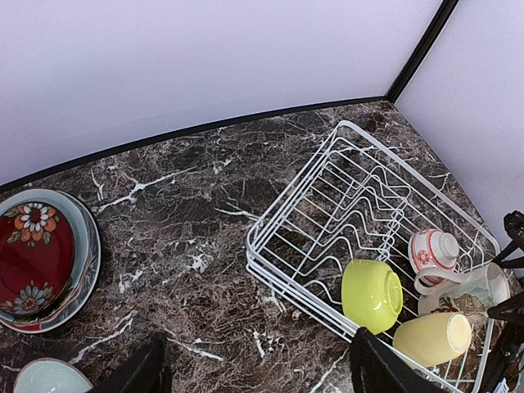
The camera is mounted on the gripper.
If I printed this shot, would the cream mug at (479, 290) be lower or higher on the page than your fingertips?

In the shot, the cream mug at (479, 290) appears higher than the fingertips.

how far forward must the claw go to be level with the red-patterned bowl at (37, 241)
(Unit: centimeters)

That'd be 18.0 centimeters.

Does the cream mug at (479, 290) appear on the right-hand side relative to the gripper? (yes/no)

yes

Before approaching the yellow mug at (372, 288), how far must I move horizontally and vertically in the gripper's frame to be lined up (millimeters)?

To center the yellow mug at (372, 288) on the tool axis, the gripper moves 137 millimeters right and 137 millimeters down.

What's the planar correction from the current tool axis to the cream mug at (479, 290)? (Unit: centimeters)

To line the gripper up with the cream mug at (479, 290) in its own frame, it should move 30.6 centimeters right and 14.6 centimeters down.

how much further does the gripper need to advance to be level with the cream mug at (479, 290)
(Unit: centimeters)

15.0 centimeters in the pointing direction.

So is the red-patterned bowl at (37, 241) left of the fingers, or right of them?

The red-patterned bowl at (37, 241)? left.

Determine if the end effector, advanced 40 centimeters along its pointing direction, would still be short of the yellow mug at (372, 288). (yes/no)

no

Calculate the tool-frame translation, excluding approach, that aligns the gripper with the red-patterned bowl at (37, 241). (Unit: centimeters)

The gripper should go 29.4 centimeters left and 8.6 centimeters down.

